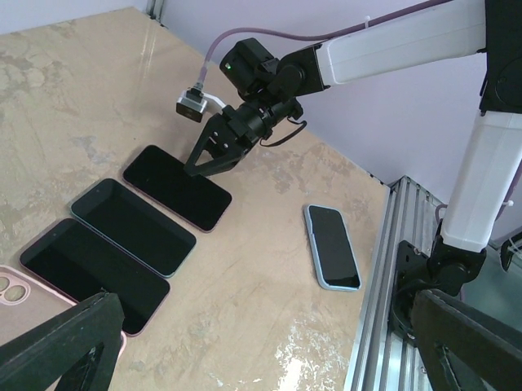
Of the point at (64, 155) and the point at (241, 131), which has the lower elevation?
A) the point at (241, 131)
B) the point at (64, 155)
B
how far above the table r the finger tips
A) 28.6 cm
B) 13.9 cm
A
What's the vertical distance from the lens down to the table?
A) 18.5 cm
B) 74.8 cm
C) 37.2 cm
C
